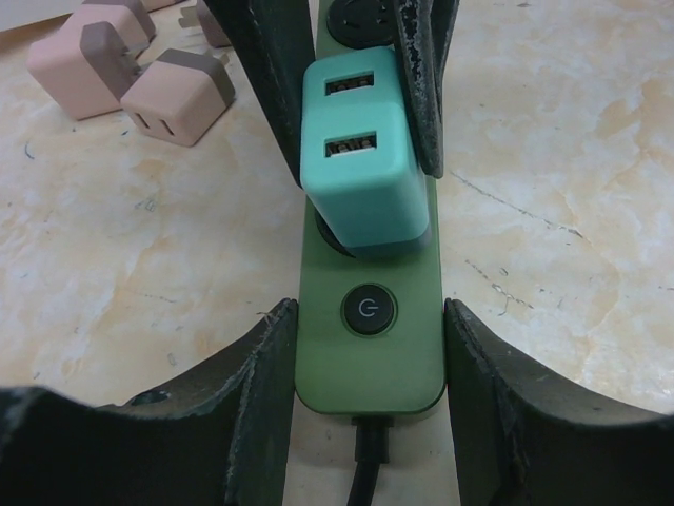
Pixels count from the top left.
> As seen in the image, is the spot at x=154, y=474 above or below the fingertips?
In the image, the spot at x=154, y=474 is below the fingertips.
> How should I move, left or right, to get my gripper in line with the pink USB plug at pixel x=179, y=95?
The pink USB plug at pixel x=179, y=95? left.
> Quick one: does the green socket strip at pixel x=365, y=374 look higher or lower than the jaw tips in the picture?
The green socket strip at pixel x=365, y=374 is lower in the picture.
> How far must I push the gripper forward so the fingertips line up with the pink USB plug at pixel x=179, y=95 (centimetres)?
12.8 centimetres more.
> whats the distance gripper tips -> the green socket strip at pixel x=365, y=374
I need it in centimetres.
2.4 centimetres, roughly.
